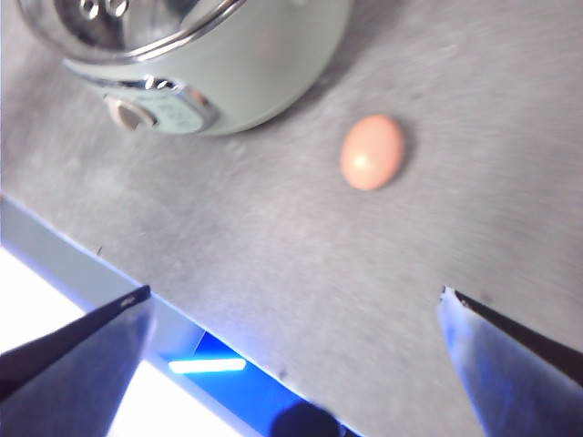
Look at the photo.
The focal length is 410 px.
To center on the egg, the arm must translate right.
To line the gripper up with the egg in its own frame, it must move 1.0 centimeters up.
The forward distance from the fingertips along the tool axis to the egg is 18.3 centimeters.
